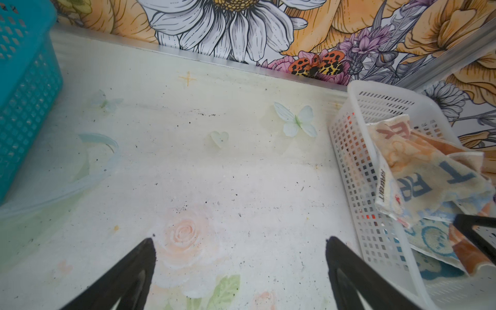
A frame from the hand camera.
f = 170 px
From the wrist camera, does the white basket seen at (x=376, y=101) show up left or right of the gripper?
Answer:
Right
